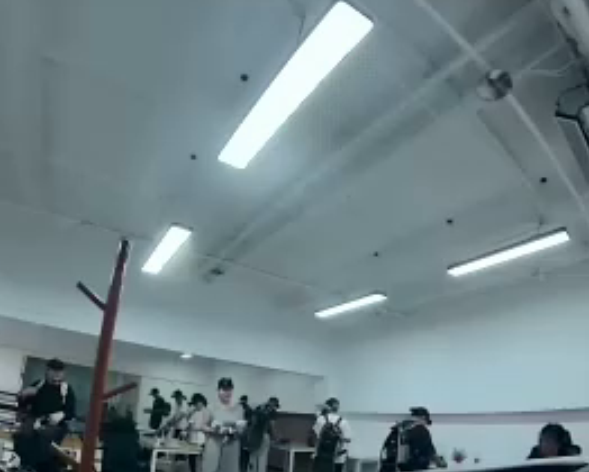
Measured from the camera, the closer of the spot at (331, 232) and the spot at (356, 91) is the spot at (356, 91).
The spot at (345, 365) appears at a camera distance of 19.3 feet.
The scene depth at the spot at (205, 167) is 11.1 feet.
In this image, the depth of the spot at (282, 347) is roughly 18.8 feet.
Seen from the camera, the spot at (446, 419) lies at a depth of 13.6 feet.
The depth of the spot at (486, 419) is 12.4 feet.
The Euclidean distance from the spot at (356, 91) to the spot at (486, 419) measures 13.4 feet.
